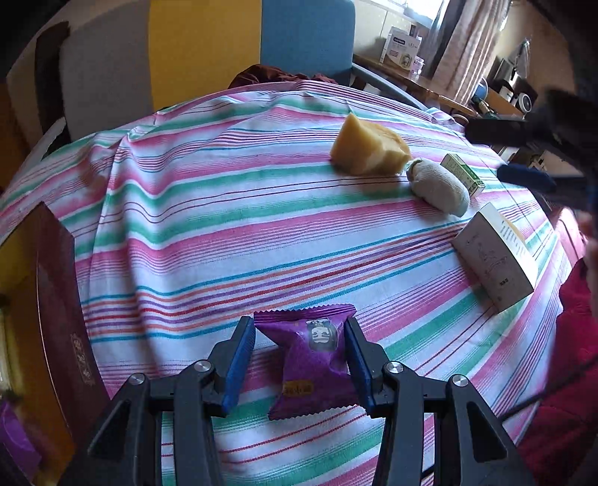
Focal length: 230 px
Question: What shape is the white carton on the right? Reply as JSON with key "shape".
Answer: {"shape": "rectangular box"}

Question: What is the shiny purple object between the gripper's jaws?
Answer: A small wrapped snack packet

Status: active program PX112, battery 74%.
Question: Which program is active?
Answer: PX112

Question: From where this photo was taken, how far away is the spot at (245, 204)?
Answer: 0.181 m

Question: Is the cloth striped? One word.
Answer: Yes

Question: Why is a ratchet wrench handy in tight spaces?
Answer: It can keep turning a bolt with short back-and-forth swings, without being lifted off and refitted.

